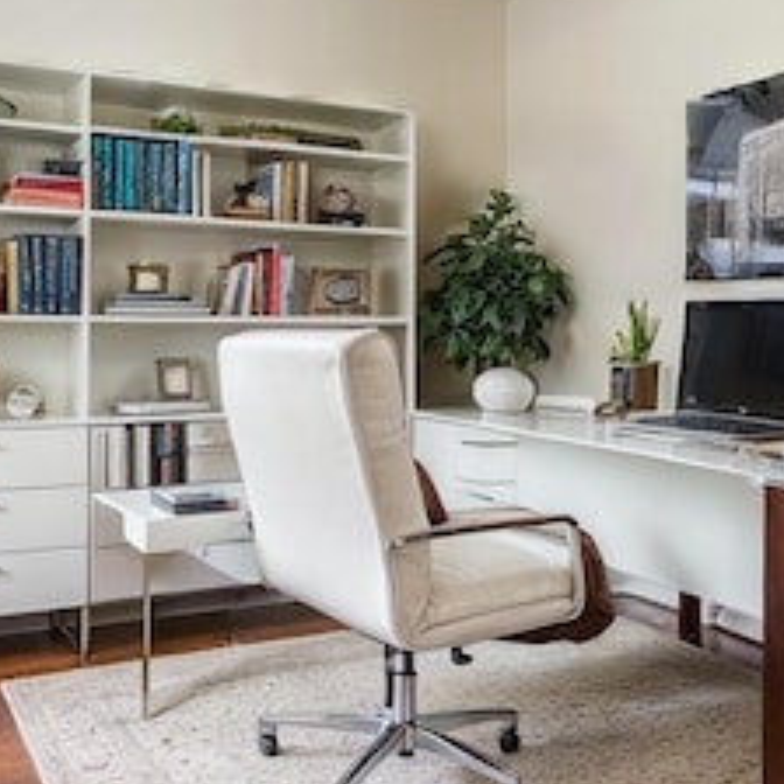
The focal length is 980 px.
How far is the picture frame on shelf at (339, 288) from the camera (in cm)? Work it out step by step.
Edges: (307, 291), (373, 291)
Real size ~ 26.1 cm
Size in pixels = 373 - 307 = 66 px
Depth = focal length * real size / size in pixels = 980 * 26.1 / 66 = 387.5 cm
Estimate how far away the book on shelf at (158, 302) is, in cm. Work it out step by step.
Edges: (106, 304), (207, 305)
Real size ~ 36.6 cm
Size in pixels = sqrt((207 - 106)**2 + (305 - 304)**2) = 101 px
Depth = focal length * real size / size in pixels = 980 * 36.6 / 101 = 355.1 cm
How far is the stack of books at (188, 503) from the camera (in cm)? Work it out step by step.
Edges: (150, 502), (239, 500)
Real size ~ 25.7 cm
Size in pixels = sqrt((239 - 150)**2 + (502 - 500)**2) = 89 px
Depth = focal length * real size / size in pixels = 980 * 25.7 / 89 = 283.0 cm
